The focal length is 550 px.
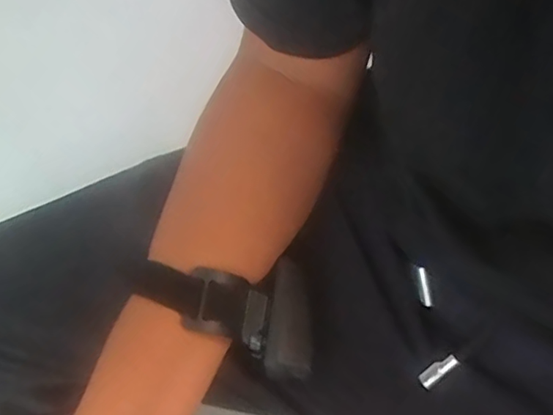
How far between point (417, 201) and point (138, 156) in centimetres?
50.0

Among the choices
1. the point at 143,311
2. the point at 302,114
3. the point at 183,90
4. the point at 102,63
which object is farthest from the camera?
the point at 183,90

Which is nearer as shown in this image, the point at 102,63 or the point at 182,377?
the point at 182,377

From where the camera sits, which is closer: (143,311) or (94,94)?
(143,311)

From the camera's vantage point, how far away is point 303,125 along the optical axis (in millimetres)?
349

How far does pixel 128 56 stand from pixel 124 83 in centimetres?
3.5

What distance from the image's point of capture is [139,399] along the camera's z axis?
29.4 cm

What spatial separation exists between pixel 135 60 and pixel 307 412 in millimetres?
469

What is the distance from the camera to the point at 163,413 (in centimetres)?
30.1

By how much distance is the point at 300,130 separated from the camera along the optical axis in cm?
34.9

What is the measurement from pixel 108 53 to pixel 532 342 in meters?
0.502

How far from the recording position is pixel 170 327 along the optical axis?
0.310 m

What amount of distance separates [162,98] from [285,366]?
1.602 ft

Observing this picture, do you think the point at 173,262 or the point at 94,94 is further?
the point at 94,94

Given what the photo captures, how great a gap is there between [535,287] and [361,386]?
0.410ft

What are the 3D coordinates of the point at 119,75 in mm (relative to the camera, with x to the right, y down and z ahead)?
(-184, -153, 639)

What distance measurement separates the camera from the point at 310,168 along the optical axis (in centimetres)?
35.6

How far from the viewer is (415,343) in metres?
0.348

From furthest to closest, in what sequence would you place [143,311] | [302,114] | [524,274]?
1. [302,114]
2. [143,311]
3. [524,274]

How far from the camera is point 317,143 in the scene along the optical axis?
0.355 metres

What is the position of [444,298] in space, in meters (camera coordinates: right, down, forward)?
(0.099, 0.054, 0.328)

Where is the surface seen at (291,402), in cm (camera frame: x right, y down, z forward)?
(1.0, 12.5, 35.4)

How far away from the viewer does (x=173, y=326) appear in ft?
1.019
